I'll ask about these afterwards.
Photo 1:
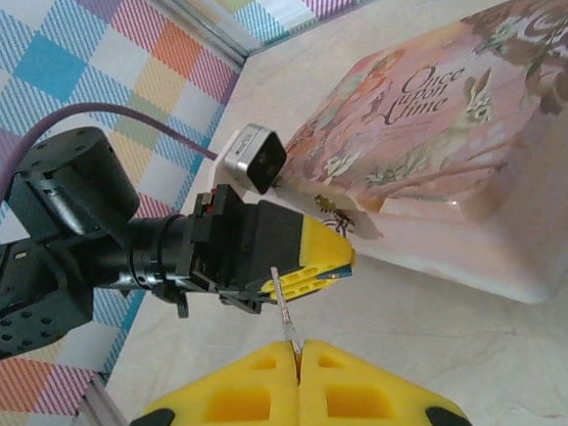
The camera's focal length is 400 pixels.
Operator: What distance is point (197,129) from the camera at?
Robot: 0.884 m
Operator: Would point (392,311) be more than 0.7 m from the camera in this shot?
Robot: no
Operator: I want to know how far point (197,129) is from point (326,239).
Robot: 0.694 m
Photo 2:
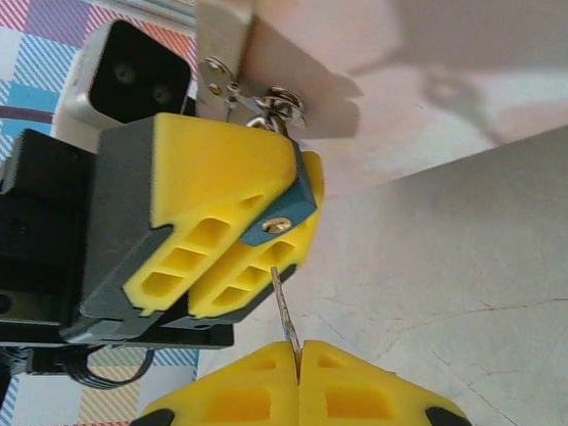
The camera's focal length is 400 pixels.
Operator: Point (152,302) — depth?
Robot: 0.117 m
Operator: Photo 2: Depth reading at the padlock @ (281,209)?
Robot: 0.105 m
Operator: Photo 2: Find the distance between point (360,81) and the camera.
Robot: 0.097 m
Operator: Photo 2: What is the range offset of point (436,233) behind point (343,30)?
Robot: 0.145 m
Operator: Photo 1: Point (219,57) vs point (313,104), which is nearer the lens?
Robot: point (313,104)
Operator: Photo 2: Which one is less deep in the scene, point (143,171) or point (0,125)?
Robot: point (143,171)
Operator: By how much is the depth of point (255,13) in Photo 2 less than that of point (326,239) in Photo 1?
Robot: 0.170 m
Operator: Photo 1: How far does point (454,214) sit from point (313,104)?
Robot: 0.440 m
